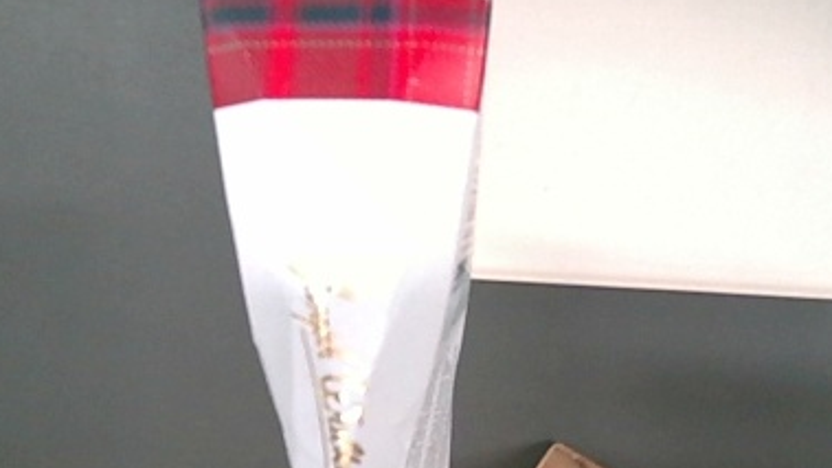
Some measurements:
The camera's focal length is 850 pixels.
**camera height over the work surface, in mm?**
The camera is at 554 mm.

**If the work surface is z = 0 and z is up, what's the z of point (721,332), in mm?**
Its height is 0 mm.

